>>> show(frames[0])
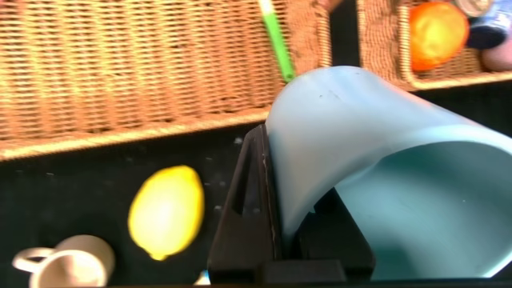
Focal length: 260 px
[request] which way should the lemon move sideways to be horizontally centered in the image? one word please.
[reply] Right
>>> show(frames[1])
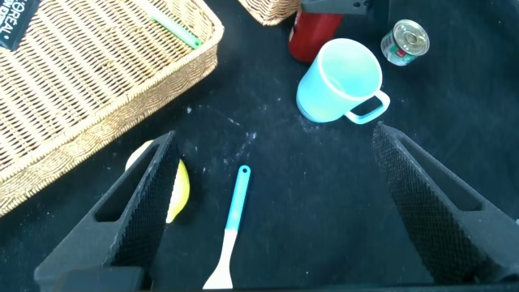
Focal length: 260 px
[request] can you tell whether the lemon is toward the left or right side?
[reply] Left
